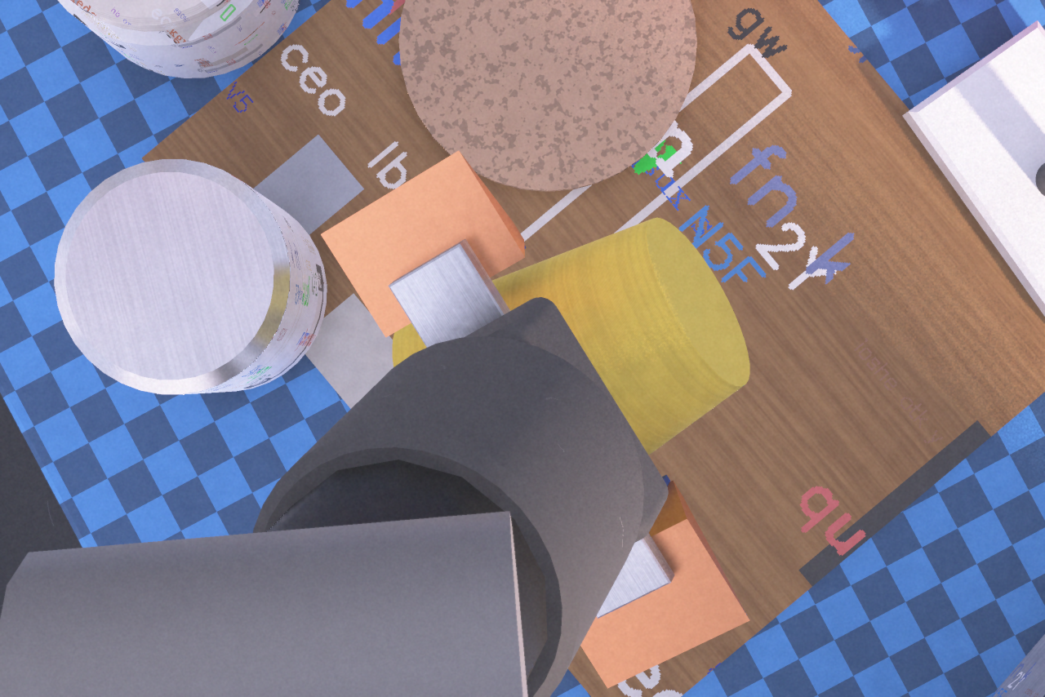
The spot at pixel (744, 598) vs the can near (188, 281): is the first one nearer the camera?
No
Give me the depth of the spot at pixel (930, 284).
Somewhere near 28.2 in.
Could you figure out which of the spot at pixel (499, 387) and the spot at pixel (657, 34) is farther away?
The farther one is the spot at pixel (657, 34).
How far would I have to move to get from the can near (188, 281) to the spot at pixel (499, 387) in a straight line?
Around 6.2 in, point to point.
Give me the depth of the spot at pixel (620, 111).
28.1 in from the camera.
